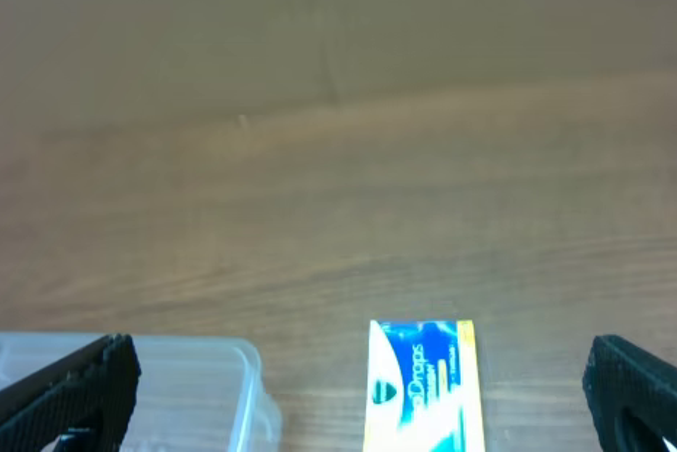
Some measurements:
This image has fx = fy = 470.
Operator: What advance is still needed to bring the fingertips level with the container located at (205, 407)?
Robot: 20.1 cm.
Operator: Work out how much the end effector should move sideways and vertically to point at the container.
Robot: 12.3 cm left and 25.0 cm down.
